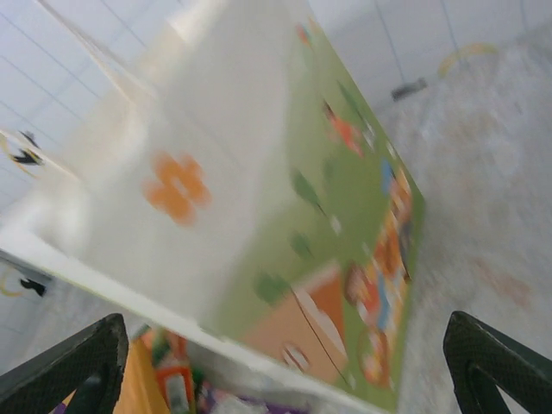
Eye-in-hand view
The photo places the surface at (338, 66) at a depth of 23.7 centimetres.
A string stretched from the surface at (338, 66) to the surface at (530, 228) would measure 20.6 centimetres.
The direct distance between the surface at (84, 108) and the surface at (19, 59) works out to 10.0 centimetres.
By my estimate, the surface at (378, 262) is 26.2 centimetres from the camera.
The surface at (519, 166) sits 31.1 centimetres from the camera.
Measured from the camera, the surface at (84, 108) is 53.8 centimetres away.
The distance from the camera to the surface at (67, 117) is 55.2 centimetres.
